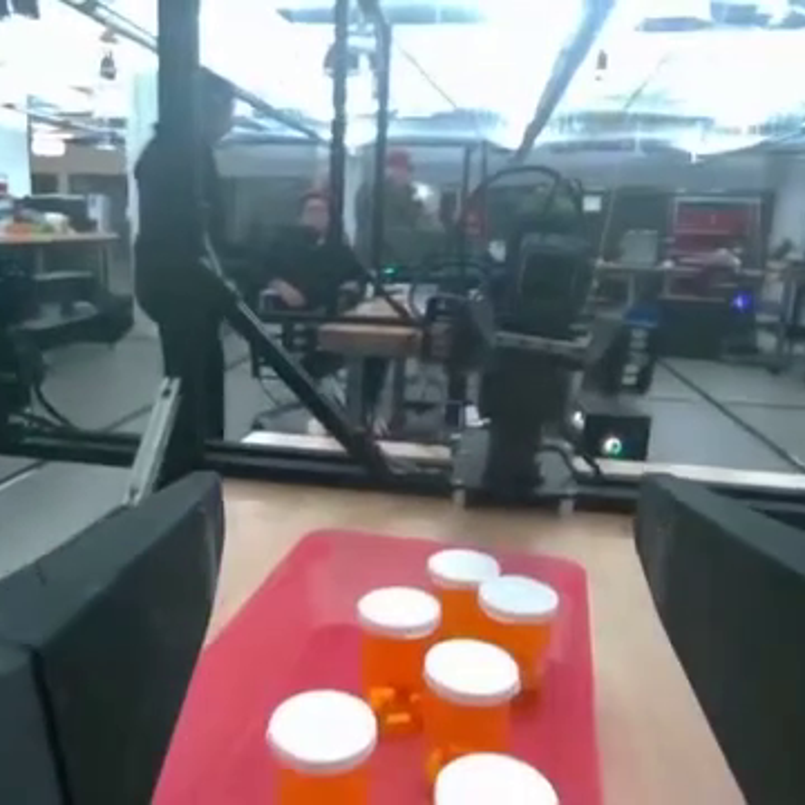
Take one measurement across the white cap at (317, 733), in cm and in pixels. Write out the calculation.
Actual span ≈ 4.5 cm
Opposite edges: (267, 733), (376, 733)
Apparent span = 376 - 267 = 109 px
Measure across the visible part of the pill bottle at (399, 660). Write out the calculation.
Actual span ≈ 7.7 cm
Opposite edges: (399, 586), (399, 732)
Apparent span = 732 - 586 = 146 px
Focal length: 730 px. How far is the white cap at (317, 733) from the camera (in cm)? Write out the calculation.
Distance from the camera = focal length · actual span / apparent span = 730 · 4.5 / 109 = 30.1 cm
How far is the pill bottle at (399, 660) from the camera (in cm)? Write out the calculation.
Distance from the camera = focal length · actual span / apparent span = 730 · 7.7 / 146 = 38.5 cm
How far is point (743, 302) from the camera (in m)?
4.317
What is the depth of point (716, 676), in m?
0.095
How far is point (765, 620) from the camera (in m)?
0.083
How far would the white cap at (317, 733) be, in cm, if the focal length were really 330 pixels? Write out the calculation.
Distance from the camera = focal length · actual span / apparent span = 330 · 4.5 / 109 = 13.6 cm
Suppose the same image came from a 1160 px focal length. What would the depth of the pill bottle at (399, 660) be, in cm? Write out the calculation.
Distance from the camera = focal length · actual span / apparent span = 1160 · 7.7 / 146 = 61.2 cm
